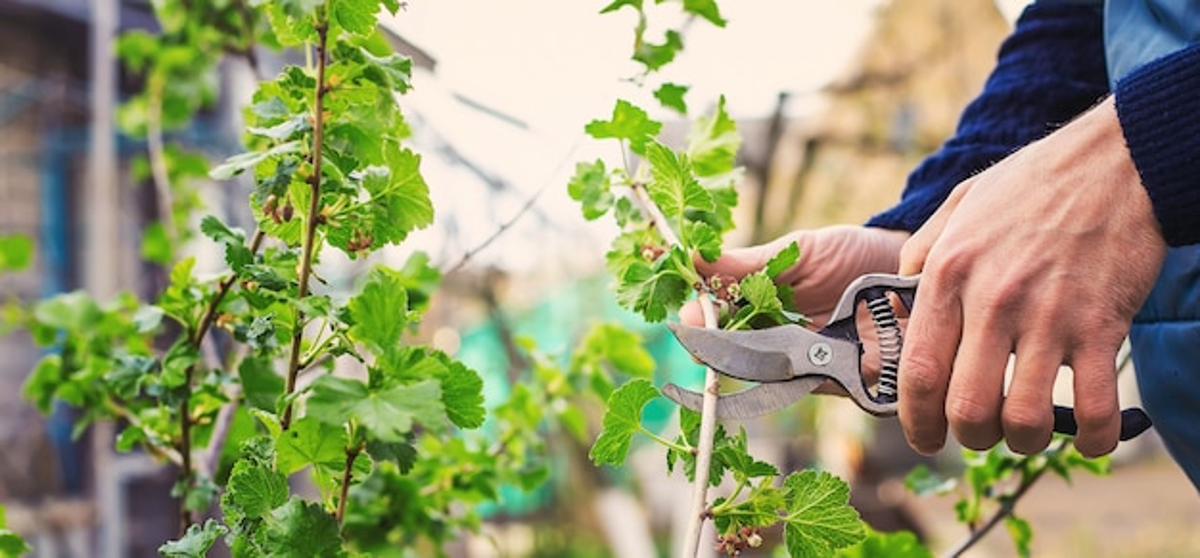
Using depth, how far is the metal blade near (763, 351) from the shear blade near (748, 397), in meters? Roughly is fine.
0.02 m
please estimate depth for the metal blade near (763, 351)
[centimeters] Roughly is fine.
74 cm
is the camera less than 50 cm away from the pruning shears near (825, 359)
nope
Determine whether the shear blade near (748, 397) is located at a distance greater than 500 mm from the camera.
yep
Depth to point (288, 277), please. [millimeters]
700 mm
